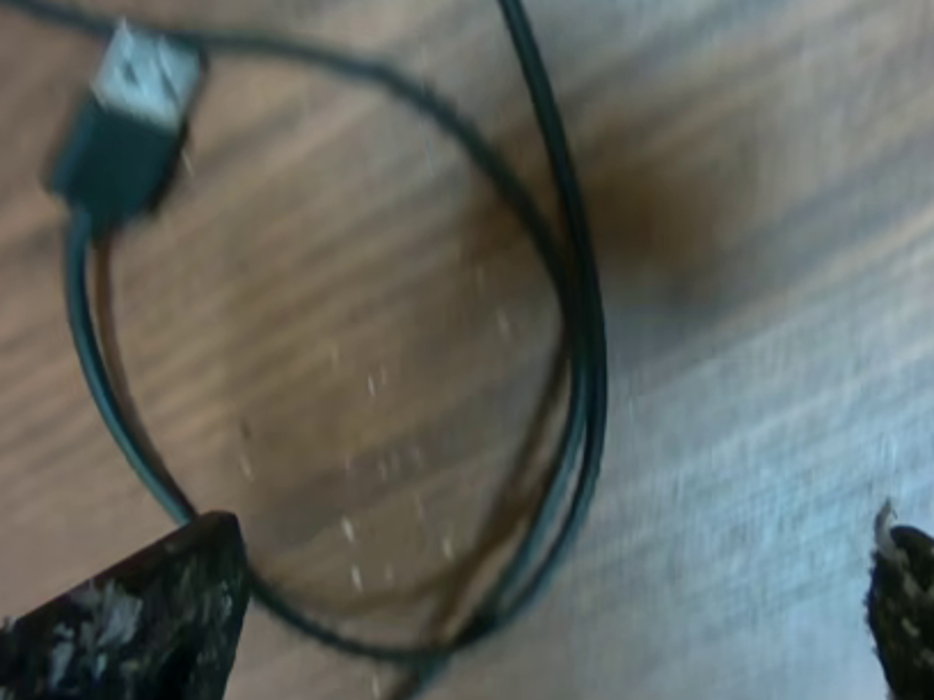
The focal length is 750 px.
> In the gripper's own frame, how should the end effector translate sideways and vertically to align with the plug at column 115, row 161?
0.076 m to the left, then 0.038 m up
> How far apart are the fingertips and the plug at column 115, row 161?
0.099 m
